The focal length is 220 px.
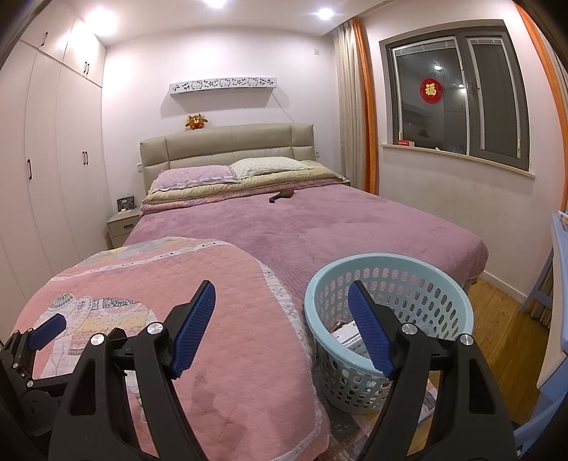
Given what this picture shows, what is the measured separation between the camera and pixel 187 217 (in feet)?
4.09

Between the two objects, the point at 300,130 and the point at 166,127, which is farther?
the point at 300,130

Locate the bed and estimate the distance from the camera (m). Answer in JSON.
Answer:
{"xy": [337, 227], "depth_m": 0.987}

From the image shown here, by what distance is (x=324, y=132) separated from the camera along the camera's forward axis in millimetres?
2572

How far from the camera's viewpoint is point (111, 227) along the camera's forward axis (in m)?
1.67

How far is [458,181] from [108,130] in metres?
3.42

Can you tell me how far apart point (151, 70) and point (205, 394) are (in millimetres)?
2736

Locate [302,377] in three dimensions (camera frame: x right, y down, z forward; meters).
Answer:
(0.018, 0.143, 0.178)

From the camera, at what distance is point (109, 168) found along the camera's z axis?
5.809ft

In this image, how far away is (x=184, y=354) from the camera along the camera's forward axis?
0.07 meters

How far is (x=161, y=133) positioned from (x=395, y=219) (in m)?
2.28

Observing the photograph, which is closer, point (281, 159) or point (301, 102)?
point (281, 159)

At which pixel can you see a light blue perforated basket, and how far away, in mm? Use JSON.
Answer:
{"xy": [426, 277], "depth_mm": 342}

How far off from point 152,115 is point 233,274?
7.703 ft

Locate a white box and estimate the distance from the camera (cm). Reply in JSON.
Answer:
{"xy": [346, 335], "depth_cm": 25.6}

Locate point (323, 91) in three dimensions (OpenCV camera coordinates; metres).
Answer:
(0.502, -1.784, 2.376)

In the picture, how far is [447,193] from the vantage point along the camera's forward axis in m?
1.47

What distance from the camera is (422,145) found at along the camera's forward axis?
5.599ft

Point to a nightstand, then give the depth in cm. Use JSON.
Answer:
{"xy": [123, 227], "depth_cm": 172.2}

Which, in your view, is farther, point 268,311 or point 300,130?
point 300,130

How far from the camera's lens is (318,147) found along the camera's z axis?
2603 mm

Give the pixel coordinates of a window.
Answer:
[458, 92]
